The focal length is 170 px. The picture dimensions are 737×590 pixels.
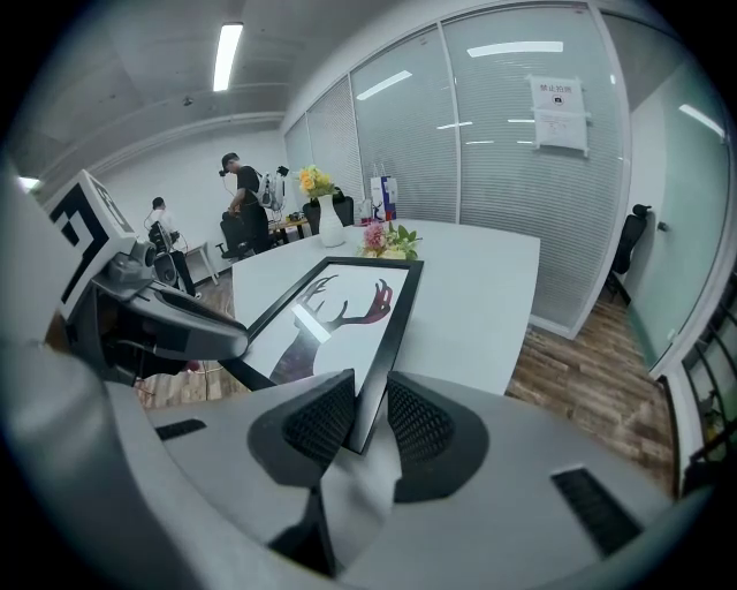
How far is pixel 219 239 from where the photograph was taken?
104.66 inches

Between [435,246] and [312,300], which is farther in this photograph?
[435,246]

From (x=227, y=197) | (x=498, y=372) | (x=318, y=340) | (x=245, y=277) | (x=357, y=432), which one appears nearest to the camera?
(x=357, y=432)

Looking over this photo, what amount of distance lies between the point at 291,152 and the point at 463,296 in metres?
3.940

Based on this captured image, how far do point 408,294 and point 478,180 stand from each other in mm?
1307

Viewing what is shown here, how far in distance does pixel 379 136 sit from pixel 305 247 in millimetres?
1448

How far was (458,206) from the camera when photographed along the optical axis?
1159mm

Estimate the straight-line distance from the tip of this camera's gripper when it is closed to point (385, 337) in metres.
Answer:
0.034

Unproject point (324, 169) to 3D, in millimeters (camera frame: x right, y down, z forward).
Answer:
(-694, -1737, 2194)

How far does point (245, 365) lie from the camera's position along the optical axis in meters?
0.122

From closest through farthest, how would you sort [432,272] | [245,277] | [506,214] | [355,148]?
1. [432,272]
2. [245,277]
3. [506,214]
4. [355,148]

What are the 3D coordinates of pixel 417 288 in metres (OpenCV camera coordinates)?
(0.043, -0.001, 0.159)

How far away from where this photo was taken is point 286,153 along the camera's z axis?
2.877 metres

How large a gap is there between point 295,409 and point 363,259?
0.177m

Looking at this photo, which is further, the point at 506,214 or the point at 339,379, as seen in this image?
the point at 506,214

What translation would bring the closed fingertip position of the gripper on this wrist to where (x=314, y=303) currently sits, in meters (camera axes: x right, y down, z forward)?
(-0.051, -0.038, 0.065)

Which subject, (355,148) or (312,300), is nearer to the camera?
(312,300)

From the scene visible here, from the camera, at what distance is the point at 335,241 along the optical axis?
67.3cm

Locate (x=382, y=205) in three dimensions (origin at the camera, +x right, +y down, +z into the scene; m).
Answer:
(0.068, -0.518, 1.014)

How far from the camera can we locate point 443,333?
0.759ft

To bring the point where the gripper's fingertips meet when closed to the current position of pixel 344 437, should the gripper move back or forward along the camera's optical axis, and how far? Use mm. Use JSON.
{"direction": "back", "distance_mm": 18}

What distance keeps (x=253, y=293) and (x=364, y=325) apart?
399 mm

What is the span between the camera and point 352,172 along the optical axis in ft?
5.950

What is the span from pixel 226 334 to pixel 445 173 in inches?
59.31

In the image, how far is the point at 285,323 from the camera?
0.167 meters

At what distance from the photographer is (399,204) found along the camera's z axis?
1.561 m

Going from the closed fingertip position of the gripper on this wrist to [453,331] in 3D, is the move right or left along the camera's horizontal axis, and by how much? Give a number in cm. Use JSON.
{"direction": "right", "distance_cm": 12.4}
